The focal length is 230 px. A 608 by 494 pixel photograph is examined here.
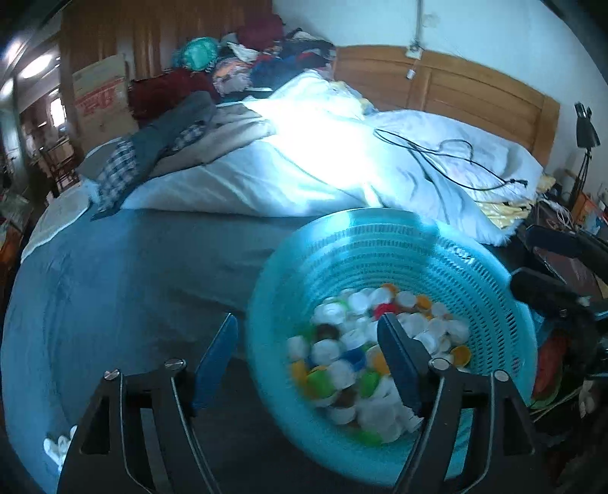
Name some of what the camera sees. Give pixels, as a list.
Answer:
- dark desk lamp (585, 140)

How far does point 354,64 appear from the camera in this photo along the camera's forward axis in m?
1.104

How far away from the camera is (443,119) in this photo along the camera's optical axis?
69.6 centimetres

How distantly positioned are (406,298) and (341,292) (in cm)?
10.4

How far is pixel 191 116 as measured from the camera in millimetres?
731

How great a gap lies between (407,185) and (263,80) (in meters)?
1.281

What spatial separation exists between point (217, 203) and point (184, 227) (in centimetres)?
9.8

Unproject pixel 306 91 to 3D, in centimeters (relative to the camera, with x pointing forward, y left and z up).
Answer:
(108.6, -0.7, 94.1)

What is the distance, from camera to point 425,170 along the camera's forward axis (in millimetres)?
501

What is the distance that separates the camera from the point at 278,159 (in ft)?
1.941

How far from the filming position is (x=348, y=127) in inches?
24.37

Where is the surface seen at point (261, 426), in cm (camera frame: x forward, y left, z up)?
(21.4, 5.0, -19.5)

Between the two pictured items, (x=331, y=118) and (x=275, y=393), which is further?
(x=331, y=118)

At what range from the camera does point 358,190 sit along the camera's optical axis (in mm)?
494

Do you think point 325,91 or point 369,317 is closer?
point 369,317

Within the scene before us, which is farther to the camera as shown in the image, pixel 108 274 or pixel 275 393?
pixel 108 274

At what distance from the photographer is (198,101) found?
797 millimetres

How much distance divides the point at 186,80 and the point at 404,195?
5.158ft
